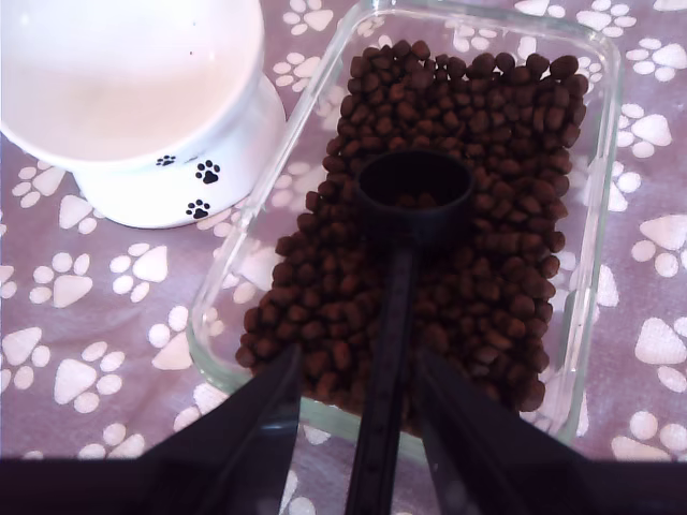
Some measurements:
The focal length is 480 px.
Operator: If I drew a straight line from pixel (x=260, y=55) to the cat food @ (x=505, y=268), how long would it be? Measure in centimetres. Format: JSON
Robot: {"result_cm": 14.5}
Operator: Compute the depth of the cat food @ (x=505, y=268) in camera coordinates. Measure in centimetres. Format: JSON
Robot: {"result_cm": 17.5}
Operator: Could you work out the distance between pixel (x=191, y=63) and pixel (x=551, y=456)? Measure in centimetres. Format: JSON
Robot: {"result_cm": 24.3}
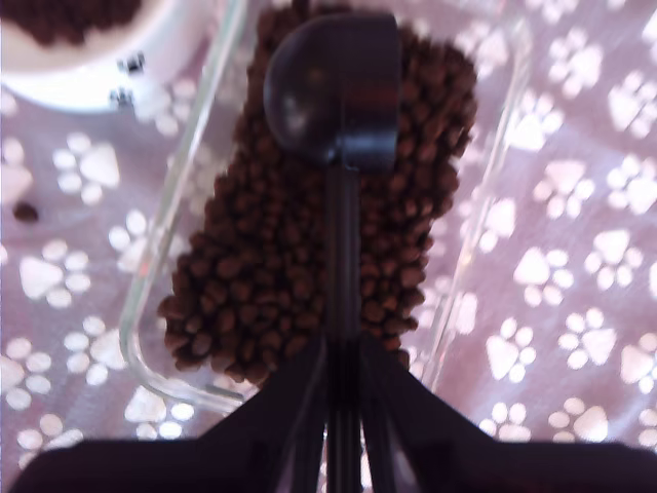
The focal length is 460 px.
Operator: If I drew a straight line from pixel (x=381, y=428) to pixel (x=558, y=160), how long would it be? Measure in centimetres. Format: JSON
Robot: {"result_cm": 21.3}
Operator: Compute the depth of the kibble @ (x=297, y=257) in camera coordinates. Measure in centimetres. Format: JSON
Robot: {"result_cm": 19.8}
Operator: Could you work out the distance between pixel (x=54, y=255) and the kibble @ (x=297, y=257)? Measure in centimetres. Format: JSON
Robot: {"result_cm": 12.3}
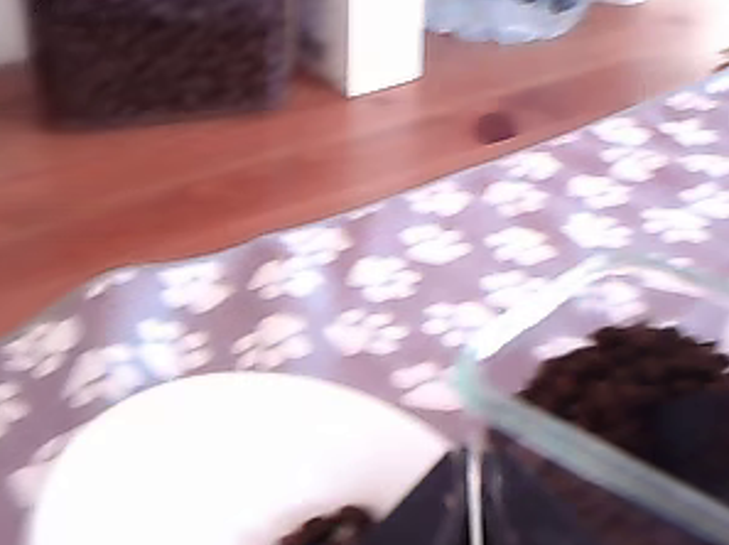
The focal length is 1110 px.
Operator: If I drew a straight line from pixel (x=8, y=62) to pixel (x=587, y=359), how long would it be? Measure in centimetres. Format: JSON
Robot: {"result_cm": 45.3}
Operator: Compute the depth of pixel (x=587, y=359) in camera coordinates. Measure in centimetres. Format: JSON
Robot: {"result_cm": 38.7}
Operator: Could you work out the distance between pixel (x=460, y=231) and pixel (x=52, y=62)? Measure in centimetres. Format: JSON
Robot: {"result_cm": 23.6}
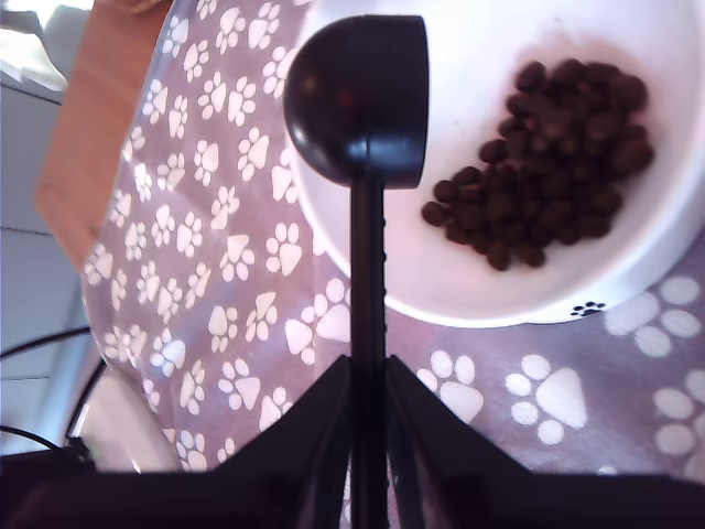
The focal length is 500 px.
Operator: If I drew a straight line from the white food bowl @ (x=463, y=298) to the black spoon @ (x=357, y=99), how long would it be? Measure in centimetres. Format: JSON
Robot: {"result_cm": 7.5}
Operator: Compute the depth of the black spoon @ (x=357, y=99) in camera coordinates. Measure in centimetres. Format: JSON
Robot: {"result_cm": 12.1}
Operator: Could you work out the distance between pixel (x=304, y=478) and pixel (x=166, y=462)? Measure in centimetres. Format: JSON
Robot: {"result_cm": 31.8}
